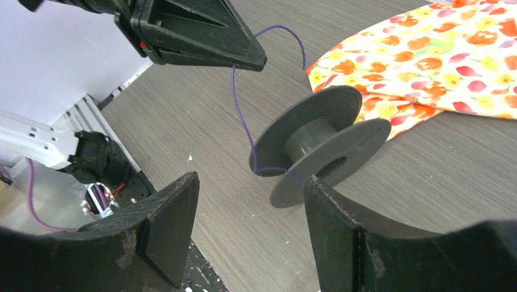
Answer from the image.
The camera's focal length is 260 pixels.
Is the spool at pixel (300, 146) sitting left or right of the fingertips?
Right.
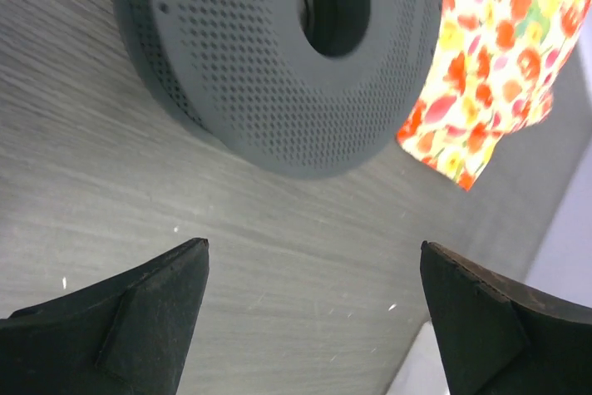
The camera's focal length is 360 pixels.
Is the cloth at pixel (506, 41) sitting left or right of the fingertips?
Right.
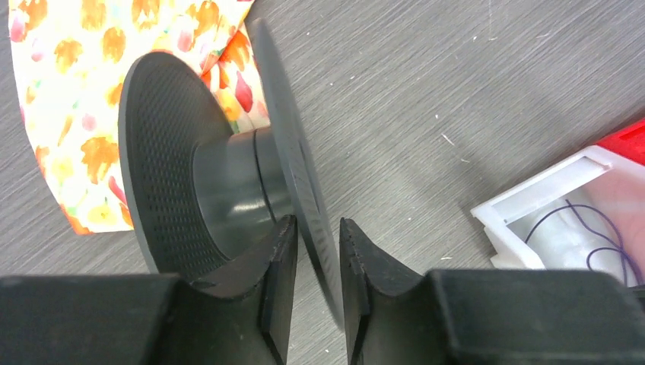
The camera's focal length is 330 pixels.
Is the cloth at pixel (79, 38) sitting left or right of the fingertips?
Left.
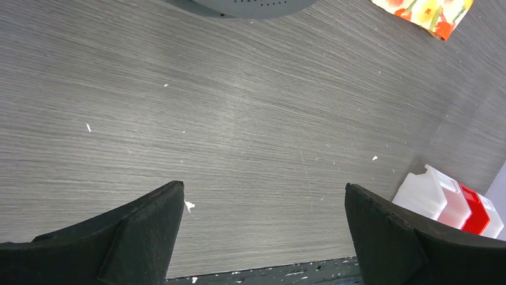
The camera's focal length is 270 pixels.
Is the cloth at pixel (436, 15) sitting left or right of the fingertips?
Right.
